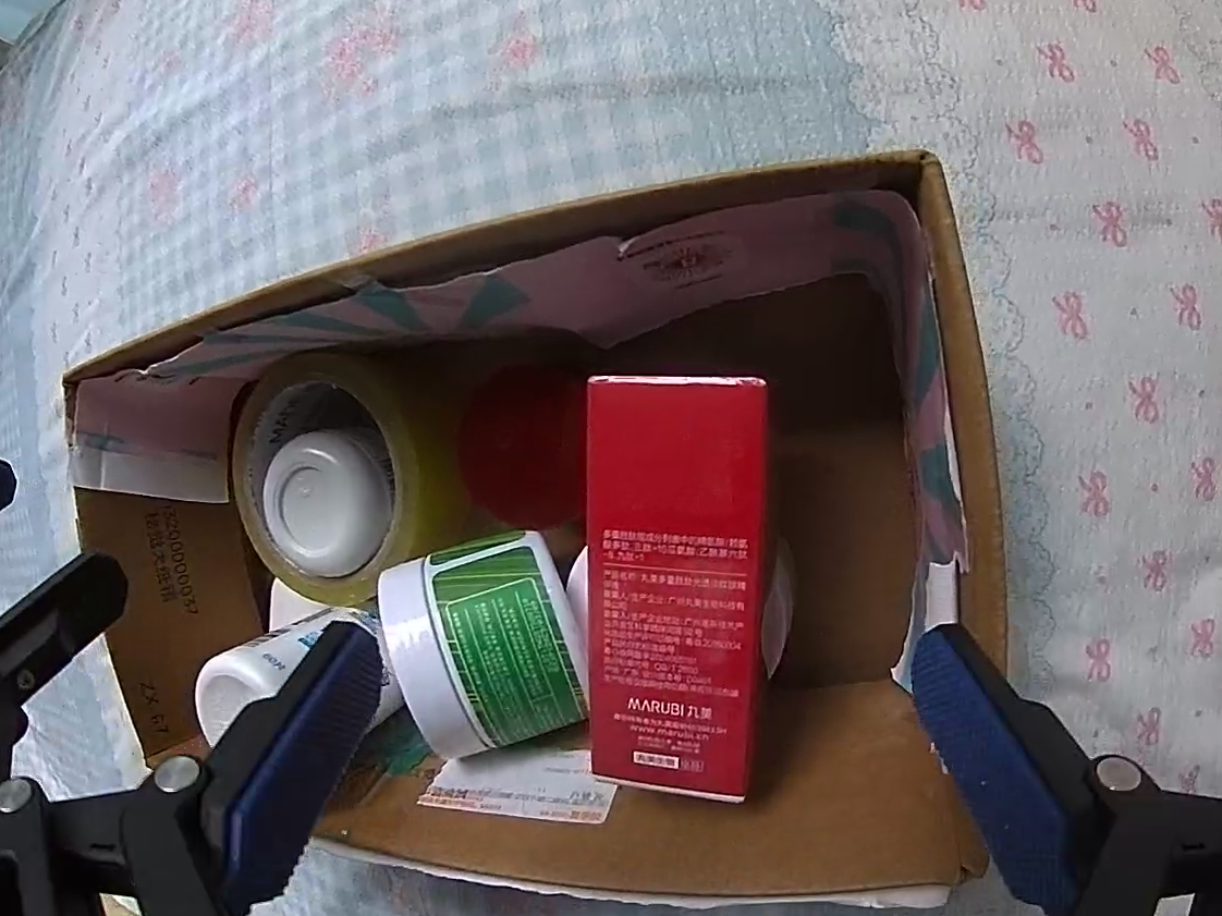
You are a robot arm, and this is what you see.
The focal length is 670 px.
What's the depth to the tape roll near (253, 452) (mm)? 238 mm, roughly.
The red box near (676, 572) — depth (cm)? It's 15 cm away.
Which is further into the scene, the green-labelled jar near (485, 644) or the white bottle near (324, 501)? Farther: the white bottle
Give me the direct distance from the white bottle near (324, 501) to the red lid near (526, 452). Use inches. My estimate is 3 in.
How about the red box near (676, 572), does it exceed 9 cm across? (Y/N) N
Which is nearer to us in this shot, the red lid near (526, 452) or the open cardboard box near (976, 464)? The open cardboard box is closer to the camera.
